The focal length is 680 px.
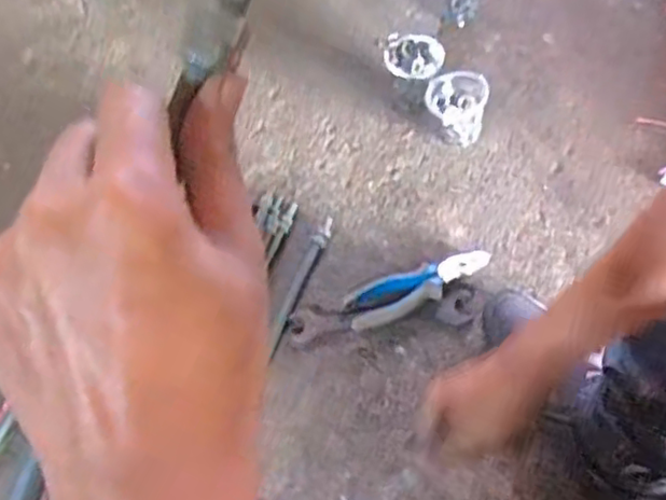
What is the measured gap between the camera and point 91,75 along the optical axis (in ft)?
3.290

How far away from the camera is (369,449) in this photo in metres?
0.717

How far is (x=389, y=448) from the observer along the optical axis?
2.354 feet

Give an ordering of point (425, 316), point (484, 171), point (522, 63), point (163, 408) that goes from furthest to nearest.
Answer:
point (522, 63), point (484, 171), point (425, 316), point (163, 408)

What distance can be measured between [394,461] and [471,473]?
0.078 m

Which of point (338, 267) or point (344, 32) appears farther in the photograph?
point (344, 32)

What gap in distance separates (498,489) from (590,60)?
626 mm

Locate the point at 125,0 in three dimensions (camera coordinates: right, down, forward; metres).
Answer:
(-0.333, -0.400, 1.096)

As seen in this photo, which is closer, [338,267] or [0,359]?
[0,359]

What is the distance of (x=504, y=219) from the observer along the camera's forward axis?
0.845 meters

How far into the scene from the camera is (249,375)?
0.659ft

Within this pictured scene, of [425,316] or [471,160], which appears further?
[471,160]

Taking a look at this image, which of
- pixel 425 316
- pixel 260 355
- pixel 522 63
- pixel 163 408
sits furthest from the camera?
pixel 522 63

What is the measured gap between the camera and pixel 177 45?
1023 millimetres

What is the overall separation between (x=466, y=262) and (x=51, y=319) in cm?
65.4

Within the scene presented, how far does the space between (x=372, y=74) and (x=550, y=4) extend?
30.7 centimetres

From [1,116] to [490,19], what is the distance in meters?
0.737

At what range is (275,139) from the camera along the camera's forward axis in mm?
933

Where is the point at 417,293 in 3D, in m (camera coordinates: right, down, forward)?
(0.096, 0.049, 0.774)

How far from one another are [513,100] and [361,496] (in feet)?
1.852

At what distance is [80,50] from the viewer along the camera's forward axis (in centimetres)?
104.0

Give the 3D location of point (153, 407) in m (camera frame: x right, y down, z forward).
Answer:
(-0.047, 0.042, 0.181)

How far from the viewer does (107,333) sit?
17.8 cm
